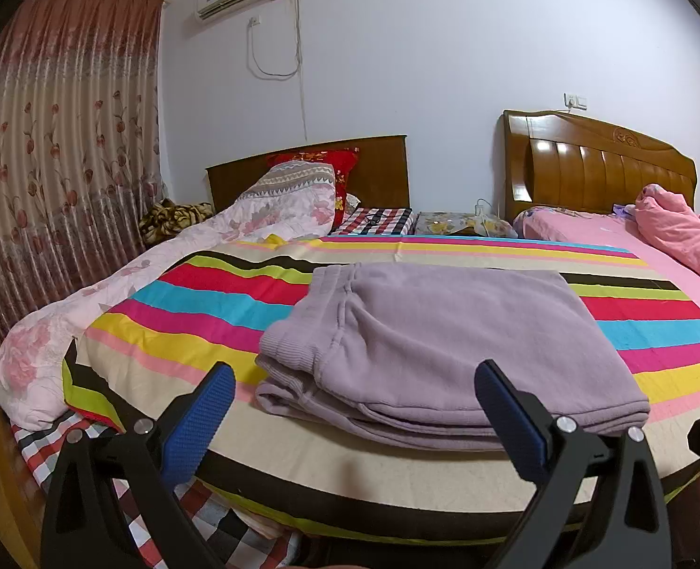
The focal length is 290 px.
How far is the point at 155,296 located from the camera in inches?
16.98

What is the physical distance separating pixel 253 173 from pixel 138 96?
129.9cm

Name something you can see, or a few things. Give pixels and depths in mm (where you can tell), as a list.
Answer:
- striped bedsheet [192, 312]: 379 mm
- lavender sweatpants [432, 345]: 216 mm
- floral quilt [121, 294]
- pink bed [637, 239]

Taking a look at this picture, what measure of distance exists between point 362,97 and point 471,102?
2.210 feet

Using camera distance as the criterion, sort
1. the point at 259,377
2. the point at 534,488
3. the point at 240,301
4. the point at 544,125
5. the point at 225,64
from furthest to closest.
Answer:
1. the point at 225,64
2. the point at 544,125
3. the point at 240,301
4. the point at 259,377
5. the point at 534,488

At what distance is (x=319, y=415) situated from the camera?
0.634 feet

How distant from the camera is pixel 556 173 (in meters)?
1.27

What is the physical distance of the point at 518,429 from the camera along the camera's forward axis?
69 mm

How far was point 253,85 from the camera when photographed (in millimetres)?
1635

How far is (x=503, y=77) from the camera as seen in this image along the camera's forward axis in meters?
1.26

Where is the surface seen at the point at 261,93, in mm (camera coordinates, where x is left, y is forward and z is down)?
(624, 1654, -1334)

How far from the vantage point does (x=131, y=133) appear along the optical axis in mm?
1540

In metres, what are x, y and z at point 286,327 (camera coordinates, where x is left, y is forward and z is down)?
(0.050, 0.227, 0.034)

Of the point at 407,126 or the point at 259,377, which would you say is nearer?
the point at 259,377

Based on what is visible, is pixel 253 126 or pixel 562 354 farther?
pixel 253 126

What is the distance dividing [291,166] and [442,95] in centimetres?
100.2

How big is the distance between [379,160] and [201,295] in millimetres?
1526

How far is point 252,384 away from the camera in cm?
26.0
